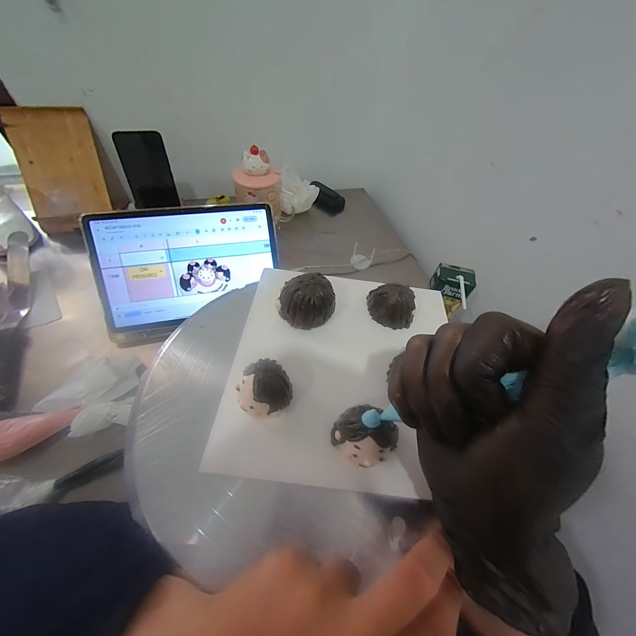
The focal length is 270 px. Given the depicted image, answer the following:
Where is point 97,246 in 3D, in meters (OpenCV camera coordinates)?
(-0.307, -0.099, 0.381)

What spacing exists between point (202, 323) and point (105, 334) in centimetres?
22.6

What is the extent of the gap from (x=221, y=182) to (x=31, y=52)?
0.37 m

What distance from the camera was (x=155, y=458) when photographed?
21.0 centimetres

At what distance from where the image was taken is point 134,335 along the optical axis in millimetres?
407

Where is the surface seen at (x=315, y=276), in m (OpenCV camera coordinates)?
(-0.003, -0.041, 0.269)

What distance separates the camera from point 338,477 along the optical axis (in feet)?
0.67

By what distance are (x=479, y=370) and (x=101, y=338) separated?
0.48 m

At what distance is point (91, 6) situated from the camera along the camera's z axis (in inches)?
17.13

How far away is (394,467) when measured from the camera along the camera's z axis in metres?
0.21

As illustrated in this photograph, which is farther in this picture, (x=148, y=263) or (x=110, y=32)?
(x=110, y=32)

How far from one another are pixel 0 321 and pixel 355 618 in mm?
574

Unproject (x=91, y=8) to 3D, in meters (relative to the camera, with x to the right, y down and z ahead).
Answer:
(-0.361, -0.493, 0.434)

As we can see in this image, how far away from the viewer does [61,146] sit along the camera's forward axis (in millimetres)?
499

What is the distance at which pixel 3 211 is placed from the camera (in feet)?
1.64

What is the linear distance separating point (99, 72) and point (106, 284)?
0.40 m

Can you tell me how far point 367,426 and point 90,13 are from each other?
73.1cm

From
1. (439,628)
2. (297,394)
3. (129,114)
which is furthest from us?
(129,114)

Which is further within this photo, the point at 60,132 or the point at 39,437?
the point at 60,132

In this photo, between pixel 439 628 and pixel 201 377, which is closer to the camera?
pixel 439 628

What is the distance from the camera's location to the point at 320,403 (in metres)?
0.23

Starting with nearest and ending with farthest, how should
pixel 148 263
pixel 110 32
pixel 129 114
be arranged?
pixel 148 263
pixel 110 32
pixel 129 114

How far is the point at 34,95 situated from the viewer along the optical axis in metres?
0.53
